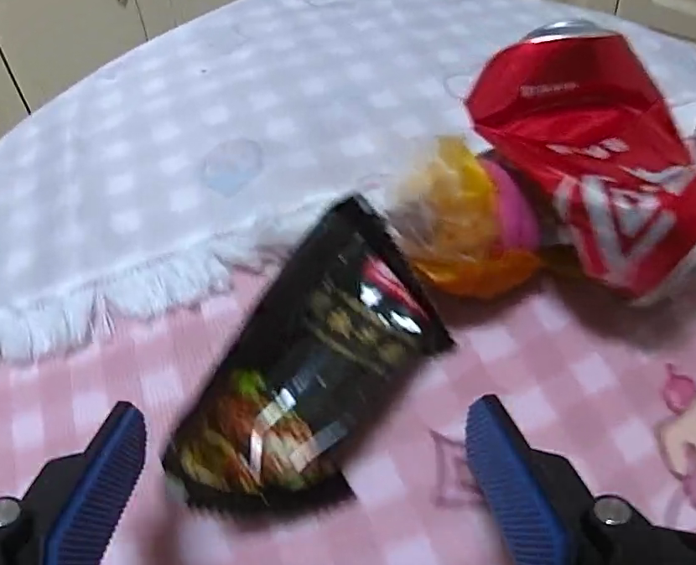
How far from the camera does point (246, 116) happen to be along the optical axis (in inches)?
8.67

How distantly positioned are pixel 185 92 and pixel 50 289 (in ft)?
0.40

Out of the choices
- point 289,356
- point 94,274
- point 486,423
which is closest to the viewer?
point 486,423

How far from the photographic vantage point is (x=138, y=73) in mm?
253

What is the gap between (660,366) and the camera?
14.3 cm

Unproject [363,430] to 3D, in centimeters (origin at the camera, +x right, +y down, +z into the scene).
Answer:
(0.5, 4.0, 13.8)

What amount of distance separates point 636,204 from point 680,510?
3.45 inches

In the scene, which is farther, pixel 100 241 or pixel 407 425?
pixel 100 241

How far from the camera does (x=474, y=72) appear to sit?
23.5 cm

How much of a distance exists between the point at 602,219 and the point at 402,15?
20.9 cm

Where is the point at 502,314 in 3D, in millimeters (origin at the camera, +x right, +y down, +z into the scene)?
(49, 10, 157)

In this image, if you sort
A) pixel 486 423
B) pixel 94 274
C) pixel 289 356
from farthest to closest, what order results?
pixel 94 274 → pixel 289 356 → pixel 486 423

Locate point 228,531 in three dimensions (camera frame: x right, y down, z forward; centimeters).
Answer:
(-3.0, 6.5, 12.1)

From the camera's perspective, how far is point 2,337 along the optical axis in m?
0.15

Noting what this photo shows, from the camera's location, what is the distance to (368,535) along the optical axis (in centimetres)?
12.0

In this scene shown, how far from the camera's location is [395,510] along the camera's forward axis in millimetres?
124

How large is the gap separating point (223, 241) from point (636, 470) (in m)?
0.15

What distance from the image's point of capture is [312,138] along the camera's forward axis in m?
0.21

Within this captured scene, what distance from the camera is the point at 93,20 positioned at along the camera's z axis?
810 millimetres

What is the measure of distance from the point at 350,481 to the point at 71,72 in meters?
1.10

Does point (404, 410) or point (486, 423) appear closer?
point (486, 423)

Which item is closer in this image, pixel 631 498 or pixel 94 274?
pixel 631 498
